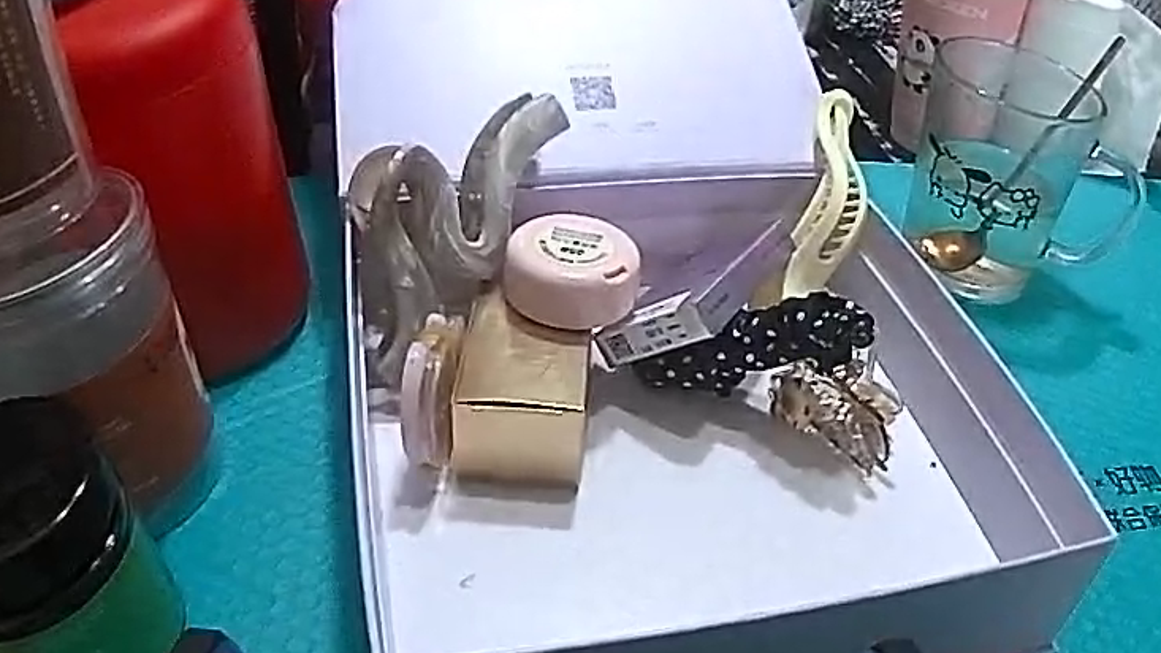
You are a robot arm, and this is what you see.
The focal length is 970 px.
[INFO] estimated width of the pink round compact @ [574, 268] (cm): 4.8
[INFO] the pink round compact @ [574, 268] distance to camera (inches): 13.3
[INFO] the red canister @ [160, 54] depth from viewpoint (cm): 30.2
